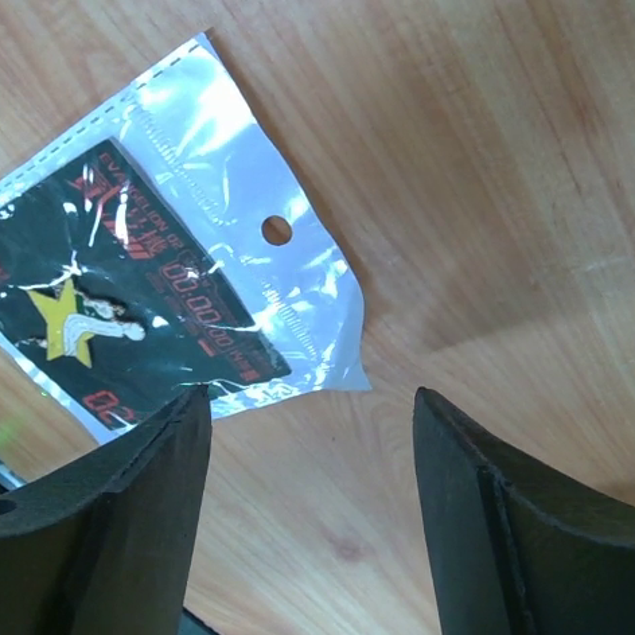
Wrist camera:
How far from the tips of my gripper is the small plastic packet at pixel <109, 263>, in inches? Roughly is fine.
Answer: Roughly 3 inches.
